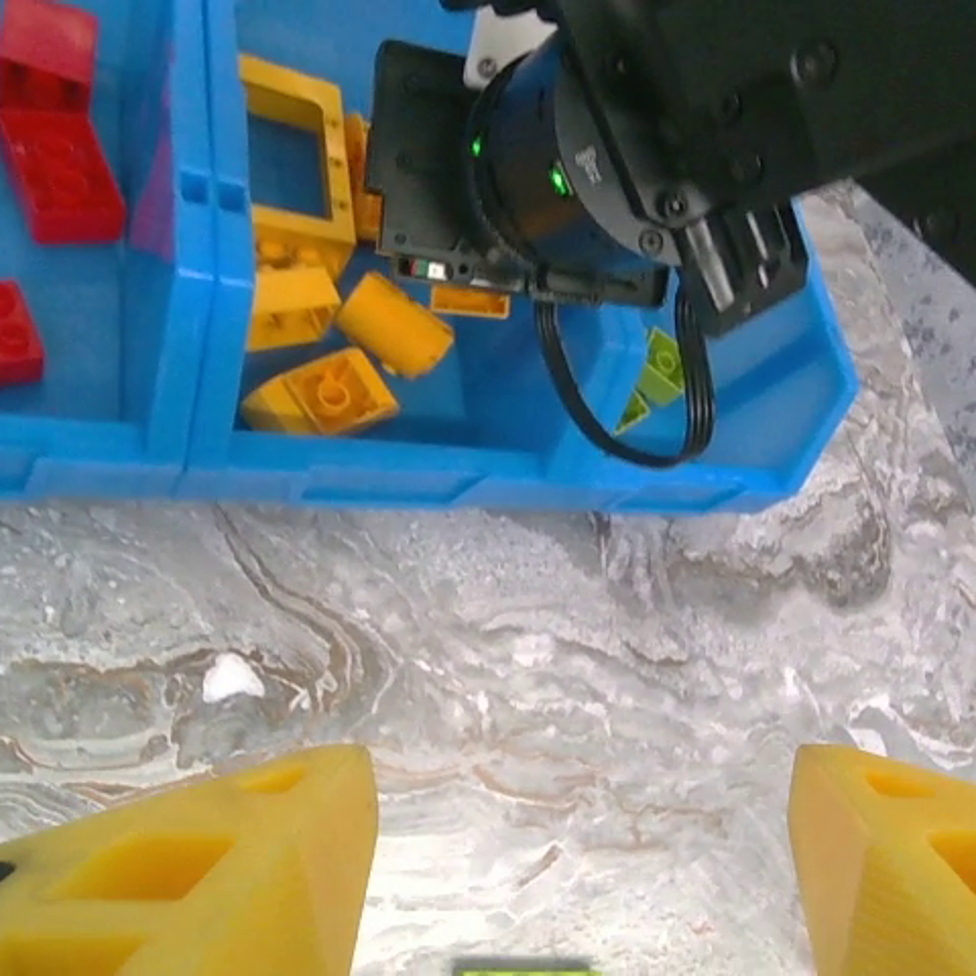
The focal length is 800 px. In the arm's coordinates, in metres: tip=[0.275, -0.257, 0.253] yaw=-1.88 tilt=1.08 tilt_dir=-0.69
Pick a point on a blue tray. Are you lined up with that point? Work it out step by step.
Blue tray: at (120, 310)
Going straight down, the gripper lands at: (188, 881)
Offset right in the picture ≈ -0.074 m
Offset up in the picture ≈ 0.205 m
Picture right, in the arm's axes = (cos(yaw), sin(yaw)) = (cos(-1.88), sin(-1.88)) = (-0.304, -0.953)
Picture up, in the arm's axes = (-sin(yaw), cos(yaw)) = (0.953, -0.304)
Move = offset right · picture right + offset up · picture up = -0.074 · (-0.304, -0.953) + 0.205 · (0.953, -0.304) = (0.218, 0.008) m
New position = tip + move = (0.275, -0.257) + (0.218, 0.008) = (0.493, -0.249) m
Length of the move = √(0.218² + 0.008²) = 0.218 m
Lined up (within 0.02 m)? 0.218 ≥ 0.02, so no
